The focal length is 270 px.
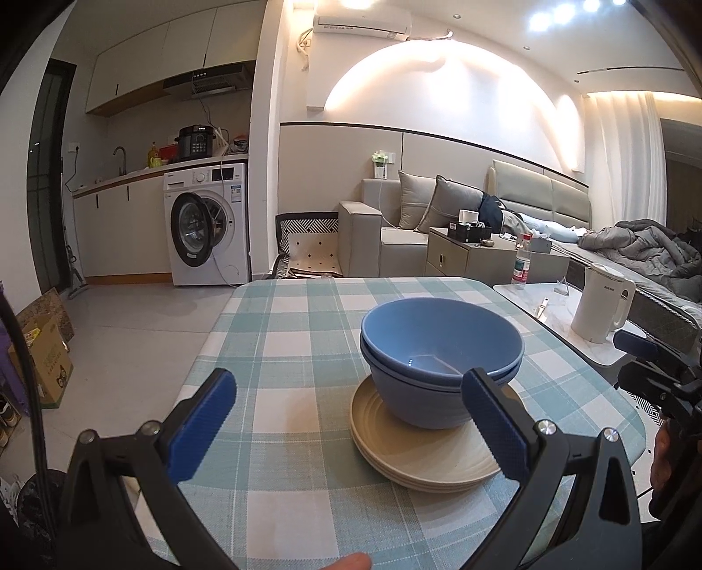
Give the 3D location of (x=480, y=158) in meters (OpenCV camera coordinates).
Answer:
(1.262, -1.269, 2.137)

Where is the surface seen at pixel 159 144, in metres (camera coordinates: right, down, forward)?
(-1.715, -1.332, 1.711)

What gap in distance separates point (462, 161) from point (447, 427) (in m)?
2.53

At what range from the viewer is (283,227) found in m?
2.19

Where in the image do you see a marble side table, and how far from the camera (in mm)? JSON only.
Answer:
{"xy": [553, 303], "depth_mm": 839}

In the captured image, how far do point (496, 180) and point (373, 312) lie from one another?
8.294 feet

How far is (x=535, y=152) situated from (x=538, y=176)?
331mm

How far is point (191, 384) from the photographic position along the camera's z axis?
312mm

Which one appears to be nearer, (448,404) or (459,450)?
(448,404)

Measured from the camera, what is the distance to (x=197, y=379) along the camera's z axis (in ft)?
1.07

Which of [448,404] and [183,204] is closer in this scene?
[448,404]

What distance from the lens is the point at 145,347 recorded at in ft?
3.45

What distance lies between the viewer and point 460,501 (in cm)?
18.0

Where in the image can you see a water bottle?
(521,263)

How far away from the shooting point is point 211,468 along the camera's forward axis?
0.662 feet

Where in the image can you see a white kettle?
(601, 307)

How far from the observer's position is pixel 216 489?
0.592 feet

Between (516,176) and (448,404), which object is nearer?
(448,404)

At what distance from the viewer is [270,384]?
1.107ft

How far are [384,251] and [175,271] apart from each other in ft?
4.79
